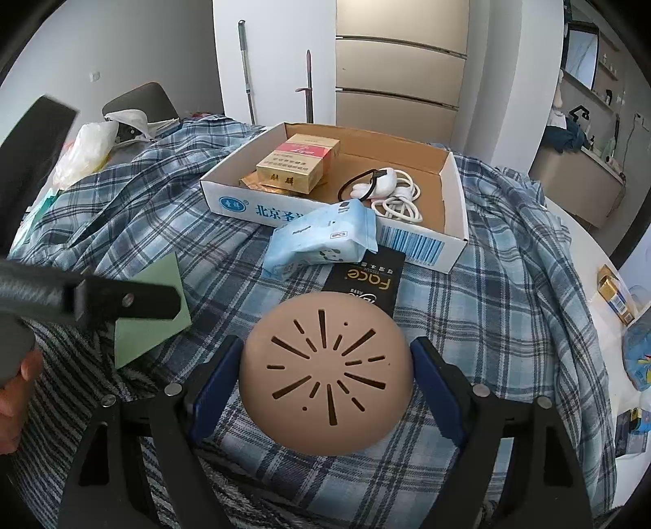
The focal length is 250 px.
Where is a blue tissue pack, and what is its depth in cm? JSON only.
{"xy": [337, 232], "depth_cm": 14.7}
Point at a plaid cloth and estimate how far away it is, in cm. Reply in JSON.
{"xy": [509, 315], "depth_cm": 16.4}
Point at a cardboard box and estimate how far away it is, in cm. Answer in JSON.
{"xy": [435, 243], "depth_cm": 17.3}
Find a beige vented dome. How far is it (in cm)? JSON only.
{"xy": [326, 370], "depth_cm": 10.2}
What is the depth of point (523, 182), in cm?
29.5
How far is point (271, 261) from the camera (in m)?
0.168
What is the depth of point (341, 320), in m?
0.116
